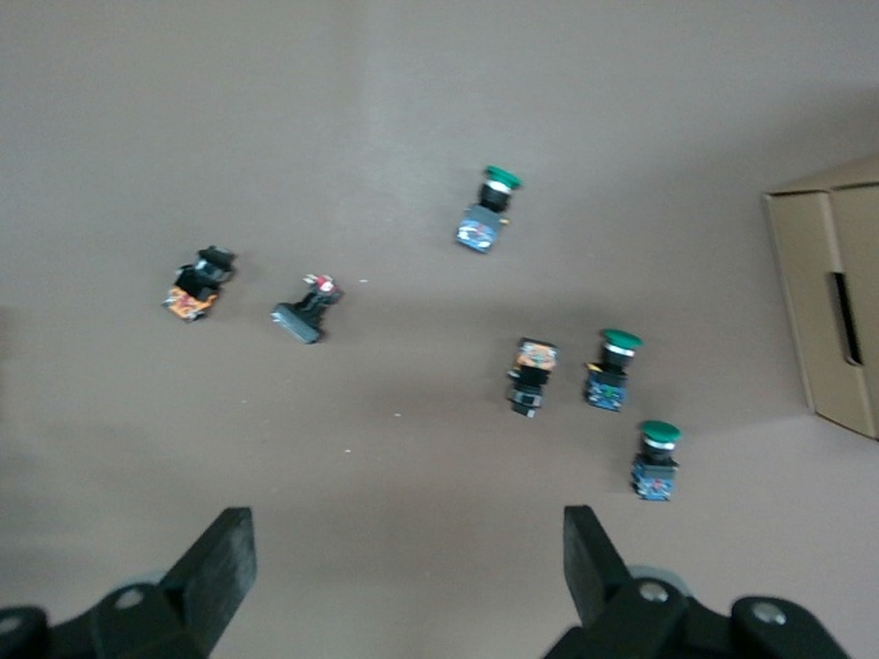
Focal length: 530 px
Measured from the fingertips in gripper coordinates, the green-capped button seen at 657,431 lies 235 mm right, 88 mm down and 373 mm forward.
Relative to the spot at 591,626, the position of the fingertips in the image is higher.
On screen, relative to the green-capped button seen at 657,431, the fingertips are lower.
